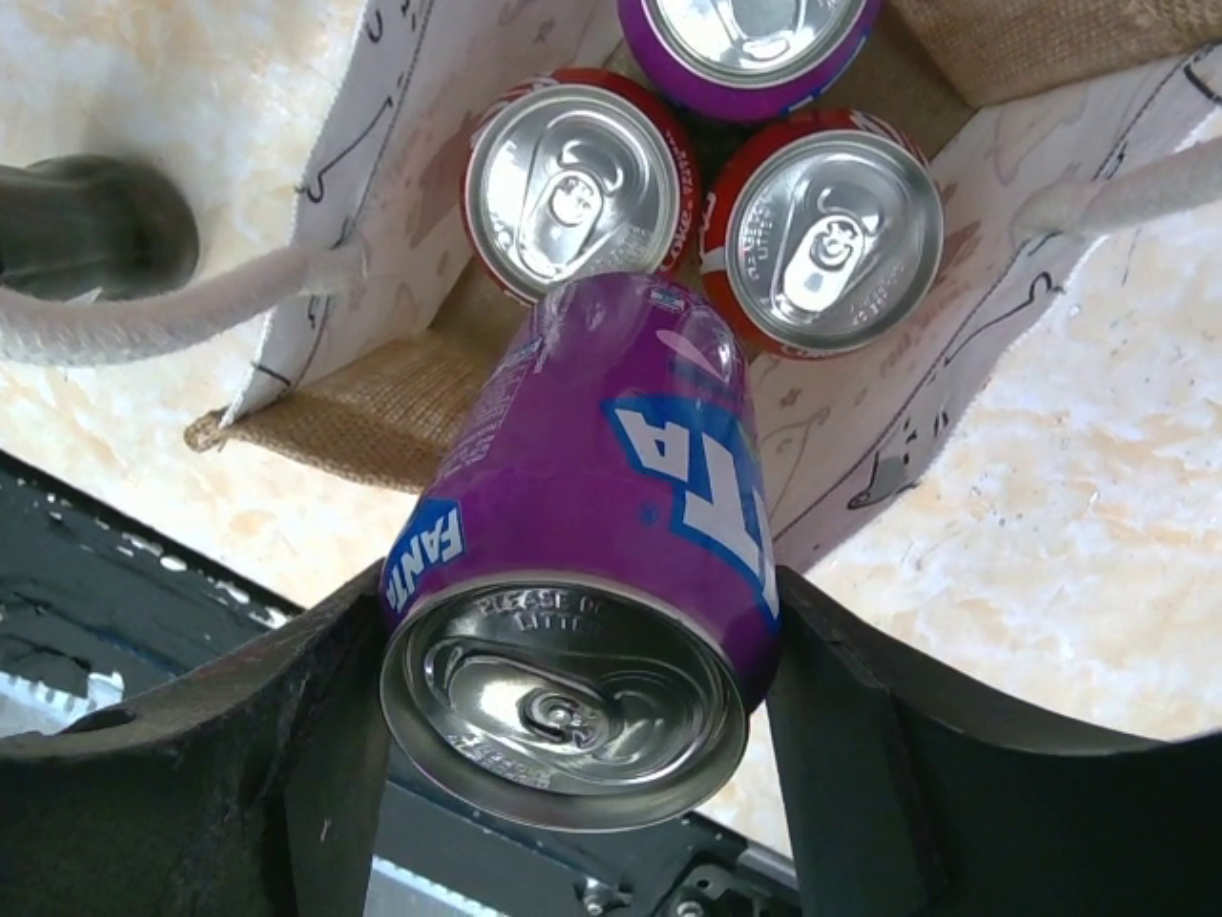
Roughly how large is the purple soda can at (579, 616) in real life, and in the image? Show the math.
Real span: about 10.7 cm
Edge pixels: (579, 281), (579, 830)
Span in pixels = 830 - 281 = 549 px
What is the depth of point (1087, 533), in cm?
33.1
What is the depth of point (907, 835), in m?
0.071
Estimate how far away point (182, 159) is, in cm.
30.0
